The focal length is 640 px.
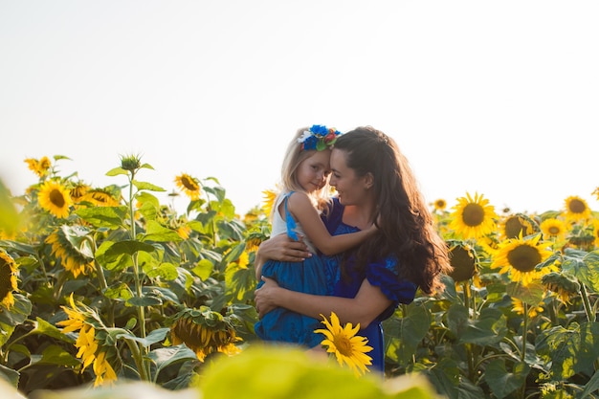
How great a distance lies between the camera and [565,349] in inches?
80.4

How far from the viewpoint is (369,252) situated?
2.08 m

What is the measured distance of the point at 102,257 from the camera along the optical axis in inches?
70.7

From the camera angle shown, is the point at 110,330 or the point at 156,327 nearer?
the point at 110,330

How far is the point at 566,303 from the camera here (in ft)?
8.61

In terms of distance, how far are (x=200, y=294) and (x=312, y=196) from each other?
0.59m

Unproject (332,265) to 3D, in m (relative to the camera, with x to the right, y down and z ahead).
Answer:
(0.11, 0.23, 2.21)

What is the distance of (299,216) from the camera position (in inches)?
89.5

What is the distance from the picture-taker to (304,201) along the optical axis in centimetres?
229

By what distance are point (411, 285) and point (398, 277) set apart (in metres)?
0.06

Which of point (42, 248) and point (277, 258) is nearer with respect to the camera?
point (277, 258)

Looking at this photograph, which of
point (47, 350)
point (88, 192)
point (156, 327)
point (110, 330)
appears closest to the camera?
point (110, 330)

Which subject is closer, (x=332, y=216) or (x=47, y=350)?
(x=47, y=350)

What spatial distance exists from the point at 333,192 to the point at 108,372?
5.08ft

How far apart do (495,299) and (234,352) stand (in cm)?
146

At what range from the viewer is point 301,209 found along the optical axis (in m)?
2.28

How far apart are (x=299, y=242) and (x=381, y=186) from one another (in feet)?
1.15

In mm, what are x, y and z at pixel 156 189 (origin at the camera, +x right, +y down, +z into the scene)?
(-441, -29, 1976)

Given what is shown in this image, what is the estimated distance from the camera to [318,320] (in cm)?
201

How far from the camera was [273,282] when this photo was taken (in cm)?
214

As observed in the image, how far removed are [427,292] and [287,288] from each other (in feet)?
1.53

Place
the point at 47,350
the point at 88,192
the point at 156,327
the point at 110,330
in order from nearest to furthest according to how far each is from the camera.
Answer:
1. the point at 110,330
2. the point at 47,350
3. the point at 156,327
4. the point at 88,192

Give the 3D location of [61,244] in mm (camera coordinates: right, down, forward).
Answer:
(-784, 148, 2113)
